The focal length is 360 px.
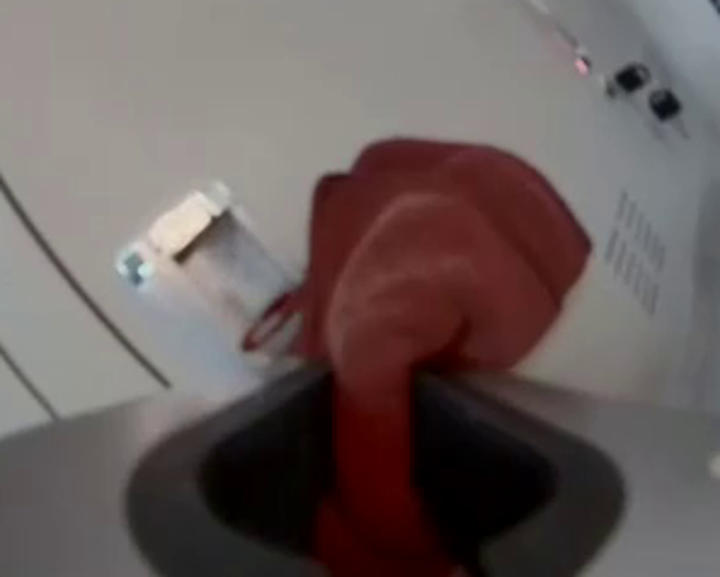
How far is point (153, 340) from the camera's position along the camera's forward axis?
0.349 feet

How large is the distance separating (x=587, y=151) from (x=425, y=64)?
0.414 ft

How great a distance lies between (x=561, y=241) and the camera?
0.390 feet

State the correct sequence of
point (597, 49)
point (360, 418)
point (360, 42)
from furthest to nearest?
point (597, 49) → point (360, 42) → point (360, 418)

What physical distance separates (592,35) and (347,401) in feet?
1.174

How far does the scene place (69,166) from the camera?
97 mm

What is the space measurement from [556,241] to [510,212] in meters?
0.022

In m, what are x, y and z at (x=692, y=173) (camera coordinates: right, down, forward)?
(0.329, -0.090, 0.273)

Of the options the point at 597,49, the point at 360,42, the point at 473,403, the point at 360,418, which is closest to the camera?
the point at 473,403

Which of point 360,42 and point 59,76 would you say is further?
point 360,42

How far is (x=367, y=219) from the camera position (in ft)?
0.376

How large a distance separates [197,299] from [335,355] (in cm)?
4.7

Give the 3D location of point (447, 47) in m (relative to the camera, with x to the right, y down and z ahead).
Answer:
(0.049, -0.128, 0.165)

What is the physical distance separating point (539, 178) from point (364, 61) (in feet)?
0.312

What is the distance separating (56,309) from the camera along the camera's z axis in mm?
95

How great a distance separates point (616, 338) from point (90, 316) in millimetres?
240

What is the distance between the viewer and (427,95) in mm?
155

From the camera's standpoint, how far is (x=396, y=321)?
0.103 meters

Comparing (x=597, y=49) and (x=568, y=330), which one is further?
(x=597, y=49)

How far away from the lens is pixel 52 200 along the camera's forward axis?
9.5 cm

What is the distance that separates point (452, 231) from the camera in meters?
0.107

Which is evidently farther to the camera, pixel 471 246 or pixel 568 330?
pixel 568 330

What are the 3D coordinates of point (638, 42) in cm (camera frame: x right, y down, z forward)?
(32.7, -25.8, 29.0)
